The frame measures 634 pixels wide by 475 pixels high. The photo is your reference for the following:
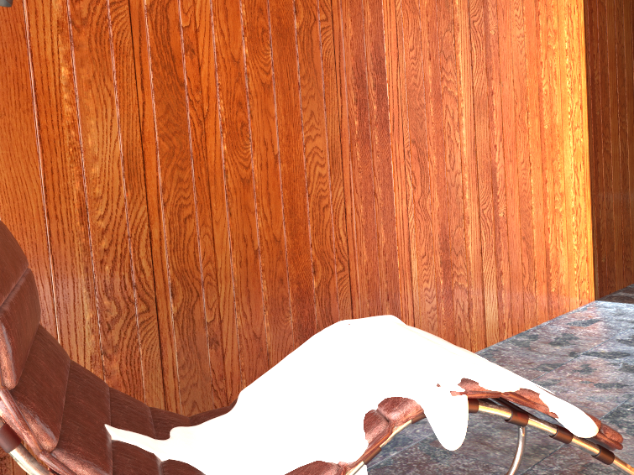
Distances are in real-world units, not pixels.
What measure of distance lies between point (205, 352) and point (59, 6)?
3.57 ft

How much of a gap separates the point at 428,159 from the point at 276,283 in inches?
37.8

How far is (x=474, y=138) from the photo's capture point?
333 centimetres

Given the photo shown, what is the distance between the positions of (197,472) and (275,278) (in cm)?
117

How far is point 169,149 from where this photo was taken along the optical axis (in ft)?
7.23

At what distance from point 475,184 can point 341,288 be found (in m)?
0.97

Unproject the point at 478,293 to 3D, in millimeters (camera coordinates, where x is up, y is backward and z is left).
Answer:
(-254, -3391, -734)

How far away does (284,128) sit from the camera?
252cm

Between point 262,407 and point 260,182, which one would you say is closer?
point 262,407

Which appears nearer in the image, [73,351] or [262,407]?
[262,407]

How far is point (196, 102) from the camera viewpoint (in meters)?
2.27

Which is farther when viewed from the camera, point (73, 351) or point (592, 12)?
point (592, 12)

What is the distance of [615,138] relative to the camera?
4.37m

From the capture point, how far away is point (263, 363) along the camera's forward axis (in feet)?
8.18

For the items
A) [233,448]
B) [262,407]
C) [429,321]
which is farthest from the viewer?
[429,321]

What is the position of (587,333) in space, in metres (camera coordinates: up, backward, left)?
(-0.46, -3.57, -1.29)

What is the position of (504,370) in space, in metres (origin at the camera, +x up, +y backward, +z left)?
(-0.27, -1.50, -0.38)

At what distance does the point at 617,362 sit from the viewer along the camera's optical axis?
3104 millimetres

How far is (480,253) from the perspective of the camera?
340cm

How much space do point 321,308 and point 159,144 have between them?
2.84 ft

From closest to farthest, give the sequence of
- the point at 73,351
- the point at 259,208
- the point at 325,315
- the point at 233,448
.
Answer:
the point at 233,448
the point at 73,351
the point at 259,208
the point at 325,315

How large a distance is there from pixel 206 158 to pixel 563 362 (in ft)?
5.91

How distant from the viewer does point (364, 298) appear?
2.84 meters
